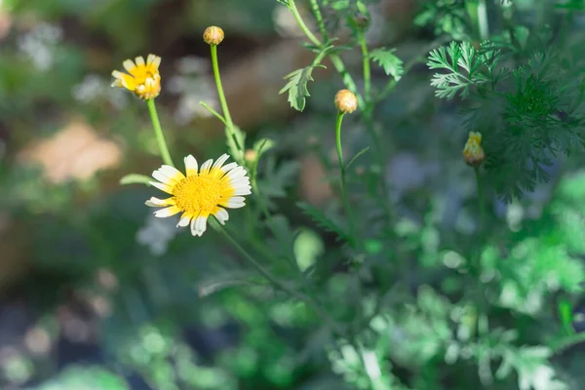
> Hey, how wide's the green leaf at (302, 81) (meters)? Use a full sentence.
The real width of the green leaf at (302, 81) is roughly 0.013 metres.
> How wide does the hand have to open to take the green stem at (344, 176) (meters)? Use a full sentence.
The true width of the green stem at (344, 176) is 0.002 metres.
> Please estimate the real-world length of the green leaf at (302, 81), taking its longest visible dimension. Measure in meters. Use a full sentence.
End to end, the green leaf at (302, 81) spans about 0.032 metres.
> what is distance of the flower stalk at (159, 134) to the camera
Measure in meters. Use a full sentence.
The estimated depth of the flower stalk at (159, 134) from the camera is 0.464 metres.
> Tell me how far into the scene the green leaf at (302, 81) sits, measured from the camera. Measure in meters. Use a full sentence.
The distance between the lens and the green leaf at (302, 81) is 0.430 metres.
